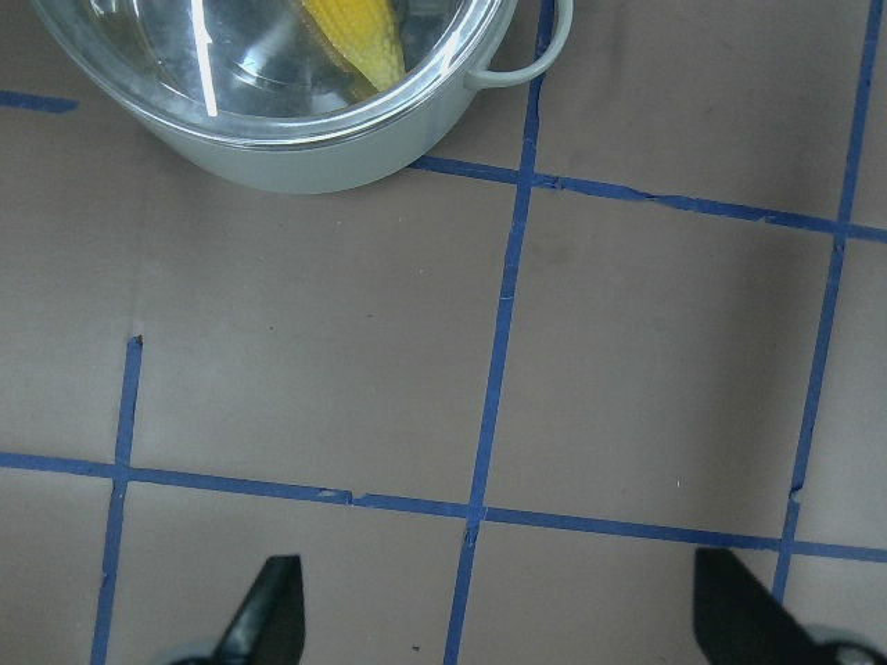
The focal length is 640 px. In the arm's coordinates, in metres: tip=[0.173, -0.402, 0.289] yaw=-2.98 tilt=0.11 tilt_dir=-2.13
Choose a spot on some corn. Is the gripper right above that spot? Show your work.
Corn: pixel (358, 28)
Spot straight below the gripper: (435, 413)
Error right in the image ≈ -0.043 m
Error up in the image ≈ 0.223 m
Image right, in the arm's axes = (cos(yaw), sin(yaw)) = (cos(-2.98), sin(-2.98)) = (-0.987, -0.161)
Image up, in the arm's axes = (-sin(yaw), cos(yaw)) = (0.161, -0.987)
Move = error right × image right + error up × image up = -0.043 × (-0.987, -0.161) + 0.223 × (0.161, -0.987) = (0.078, -0.213) m
Goal = tip + move = (0.173, -0.402) + (0.078, -0.213) = (0.251, -0.615) m
Length of the move = √(0.078² + (-0.213)²) = 0.227 m
Lined up (within 0.02 m)? 0.227 ≥ 0.02, so no
